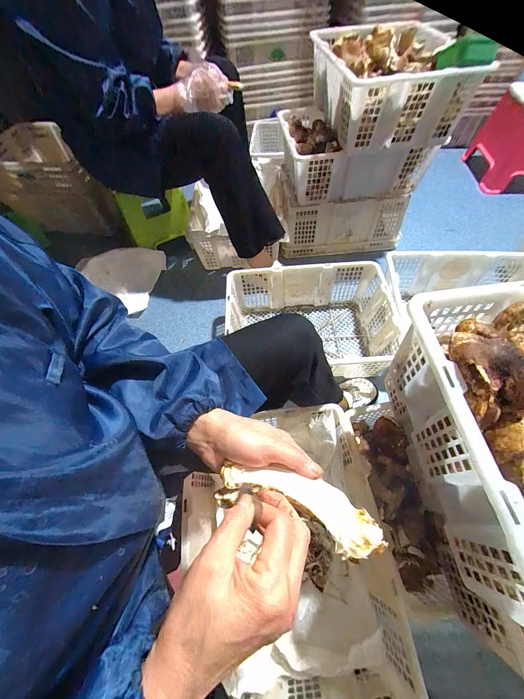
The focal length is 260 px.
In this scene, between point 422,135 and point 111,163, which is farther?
point 111,163

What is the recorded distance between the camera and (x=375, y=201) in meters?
0.907

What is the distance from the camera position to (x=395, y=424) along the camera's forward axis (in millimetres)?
595

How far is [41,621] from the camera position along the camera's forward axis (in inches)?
5.01

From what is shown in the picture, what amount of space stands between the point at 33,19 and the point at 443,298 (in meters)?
0.961

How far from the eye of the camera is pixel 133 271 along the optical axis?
1.030m

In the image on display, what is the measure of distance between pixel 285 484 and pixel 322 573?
0.484 m

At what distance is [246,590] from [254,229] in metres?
0.887

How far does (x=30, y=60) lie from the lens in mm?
659

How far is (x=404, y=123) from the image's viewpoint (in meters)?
0.671

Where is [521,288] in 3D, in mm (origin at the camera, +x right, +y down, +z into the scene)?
(319, -75, 323)

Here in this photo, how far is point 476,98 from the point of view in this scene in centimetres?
104.7

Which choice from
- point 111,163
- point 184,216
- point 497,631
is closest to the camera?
point 497,631

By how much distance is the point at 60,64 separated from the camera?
2.041 feet

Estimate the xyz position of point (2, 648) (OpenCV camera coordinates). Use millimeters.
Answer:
(-112, 129, 113)

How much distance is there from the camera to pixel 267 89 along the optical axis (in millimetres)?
1269

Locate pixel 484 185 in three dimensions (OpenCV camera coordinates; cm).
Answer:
(99.6, -73.3, 117.7)

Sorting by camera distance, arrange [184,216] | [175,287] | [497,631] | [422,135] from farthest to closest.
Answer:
[175,287], [184,216], [422,135], [497,631]

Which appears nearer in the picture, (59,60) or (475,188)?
(59,60)

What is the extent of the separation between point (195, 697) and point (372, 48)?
119.5cm

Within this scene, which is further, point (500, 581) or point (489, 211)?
point (489, 211)

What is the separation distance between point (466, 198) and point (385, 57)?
72.6 centimetres

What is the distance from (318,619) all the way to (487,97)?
182.6 cm
